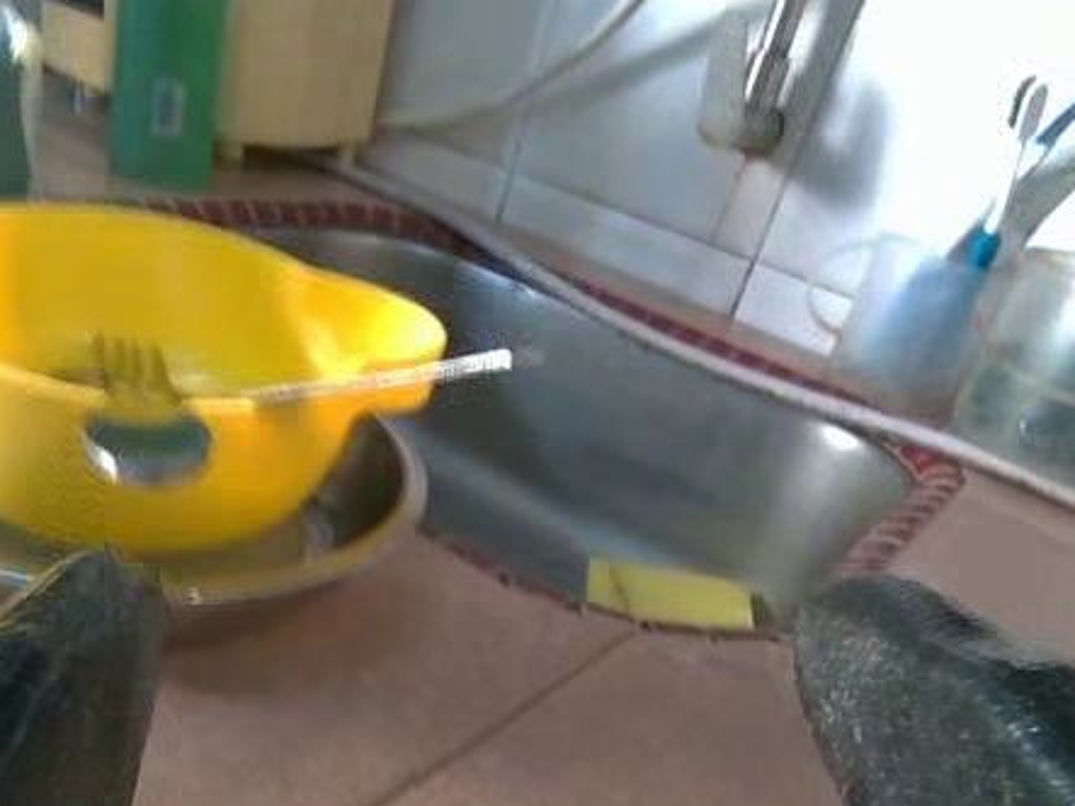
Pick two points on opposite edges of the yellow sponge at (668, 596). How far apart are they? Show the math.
True size ≈ 9.4 cm
Endpoints: (588, 580), (752, 613)
Apparent size = √((752 − 588)² + (613 − 580)²) = 167 px
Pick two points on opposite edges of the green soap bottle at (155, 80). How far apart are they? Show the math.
True size ≈ 5.6 cm
Endpoints: (115, 79), (217, 84)
Apparent size = √((217 − 115)² + (84 − 79)²) = 102 px
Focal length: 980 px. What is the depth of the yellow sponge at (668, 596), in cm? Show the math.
Depth = focal length × true size ÷ apparent size = 980 × 9.4 ÷ 167 = 55.2 cm
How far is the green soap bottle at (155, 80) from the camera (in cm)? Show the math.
Depth = focal length × true size ÷ apparent size = 980 × 5.6 ÷ 102 = 53.8 cm
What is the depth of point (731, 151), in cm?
55.9
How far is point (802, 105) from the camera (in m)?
0.573
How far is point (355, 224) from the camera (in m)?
0.648
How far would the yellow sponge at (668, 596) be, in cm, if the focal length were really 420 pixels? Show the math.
Depth = focal length × true size ÷ apparent size = 420 × 9.4 ÷ 167 = 23.6 cm
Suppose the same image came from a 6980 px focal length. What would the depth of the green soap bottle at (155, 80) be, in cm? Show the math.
Depth = focal length × true size ÷ apparent size = 6980 × 5.6 ÷ 102 = 383.2 cm
